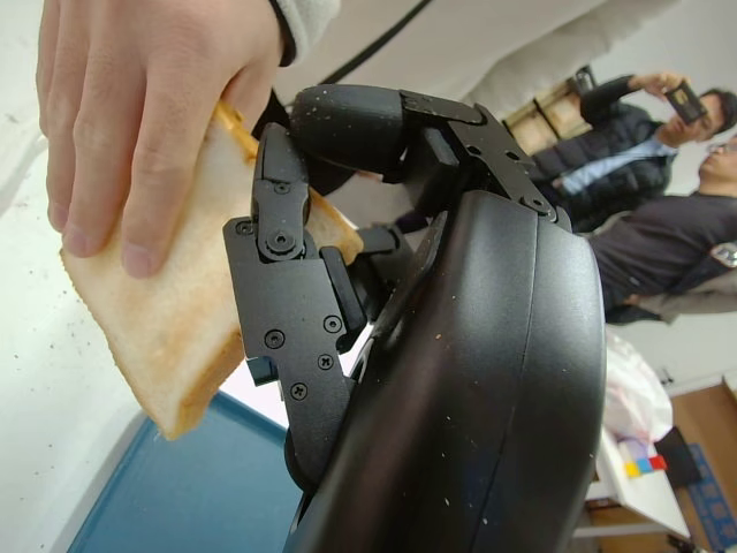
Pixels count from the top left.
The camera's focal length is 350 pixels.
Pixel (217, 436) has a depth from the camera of 9.5 in.
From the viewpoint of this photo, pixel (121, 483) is 7.5 in away.
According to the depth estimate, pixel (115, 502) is 7.3 in from the camera.
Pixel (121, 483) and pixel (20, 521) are 1.8 in apart.
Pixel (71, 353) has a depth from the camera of 8.1 in.
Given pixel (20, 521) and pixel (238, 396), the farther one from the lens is pixel (238, 396).
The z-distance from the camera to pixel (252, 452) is 9.9 in.
